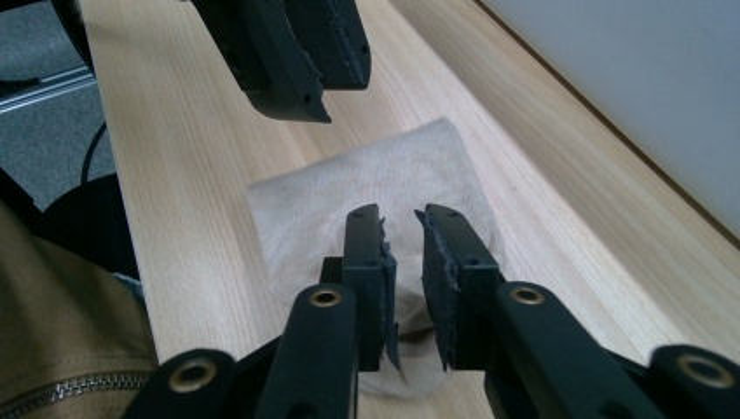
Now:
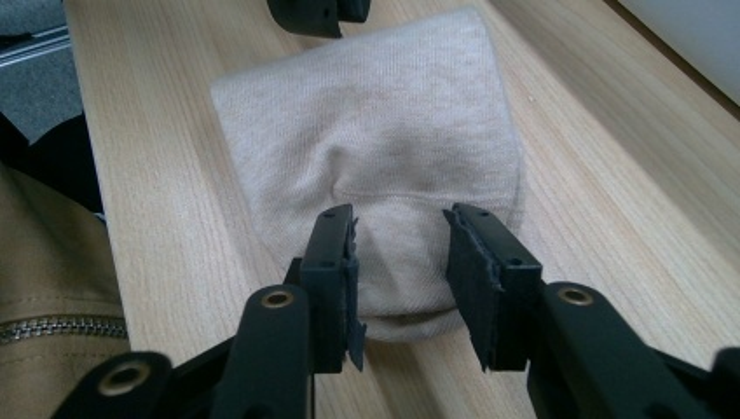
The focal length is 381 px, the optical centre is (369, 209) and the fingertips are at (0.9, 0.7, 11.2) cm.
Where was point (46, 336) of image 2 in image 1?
[86, 393]
